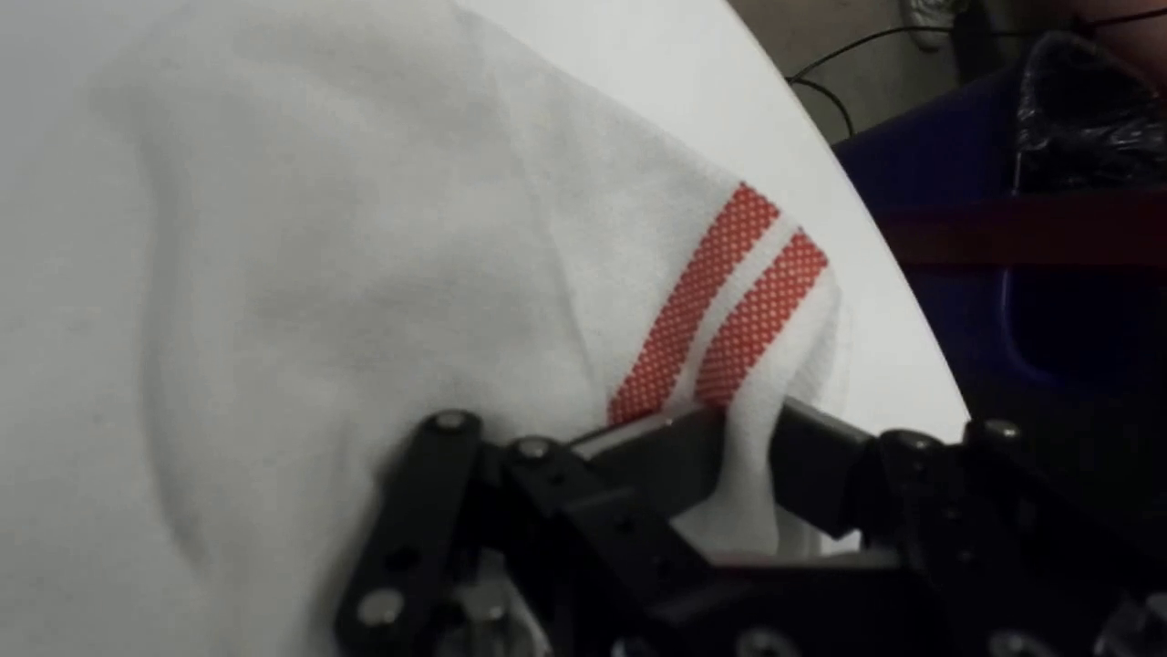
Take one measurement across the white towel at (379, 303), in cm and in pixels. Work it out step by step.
Physical size ≈ 12.9 cm
Endpoints: (143, 353), (789, 217)
Apparent size = √((789 − 143)² + (353 − 217)²) = 660 px
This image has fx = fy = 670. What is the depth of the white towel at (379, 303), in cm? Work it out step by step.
Distance = focal length × physical size ÷ apparent size = 670 × 12.9 ÷ 660 = 13.1 cm
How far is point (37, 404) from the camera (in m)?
0.119
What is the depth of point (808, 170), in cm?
17.4
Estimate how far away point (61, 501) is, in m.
0.119
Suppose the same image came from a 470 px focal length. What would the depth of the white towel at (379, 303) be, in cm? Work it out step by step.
Distance = focal length × physical size ÷ apparent size = 470 × 12.9 ÷ 660 = 9.2 cm
